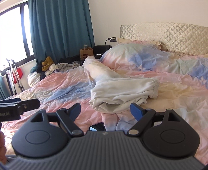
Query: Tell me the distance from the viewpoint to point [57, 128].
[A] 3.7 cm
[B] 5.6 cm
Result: [B] 5.6 cm
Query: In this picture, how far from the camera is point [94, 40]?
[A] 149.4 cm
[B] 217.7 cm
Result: [B] 217.7 cm
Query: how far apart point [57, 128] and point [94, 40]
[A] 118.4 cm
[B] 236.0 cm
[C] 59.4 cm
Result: [B] 236.0 cm
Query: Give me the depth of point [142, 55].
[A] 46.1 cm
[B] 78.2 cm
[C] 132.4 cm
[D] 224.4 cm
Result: [B] 78.2 cm
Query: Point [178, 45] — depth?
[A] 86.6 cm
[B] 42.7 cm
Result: [A] 86.6 cm
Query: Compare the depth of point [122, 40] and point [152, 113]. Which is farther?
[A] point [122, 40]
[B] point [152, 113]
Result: [A] point [122, 40]
